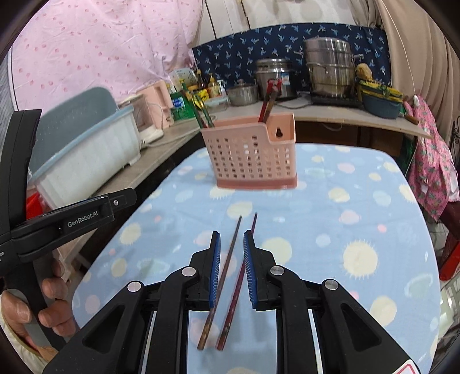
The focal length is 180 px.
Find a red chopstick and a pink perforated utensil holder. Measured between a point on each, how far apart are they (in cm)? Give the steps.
Red chopstick: at (222, 339), depth ≈ 16.6 cm
Pink perforated utensil holder: at (253, 155), depth ≈ 33.9 cm
Difference in the image plane ≈ 26.1 cm
Depth difference = 33.9 − 16.6 = 17.3 cm
Straight-line distance = √(difference in the image plane² + depth difference²) = √(26.1² + 17.3²) = 31.3 cm
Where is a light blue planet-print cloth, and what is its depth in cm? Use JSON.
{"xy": [352, 225], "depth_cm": 24.9}
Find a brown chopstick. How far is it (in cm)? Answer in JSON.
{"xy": [208, 324], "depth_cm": 18.7}
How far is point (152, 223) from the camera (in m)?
0.373
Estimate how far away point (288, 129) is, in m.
0.342
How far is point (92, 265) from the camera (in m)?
0.298
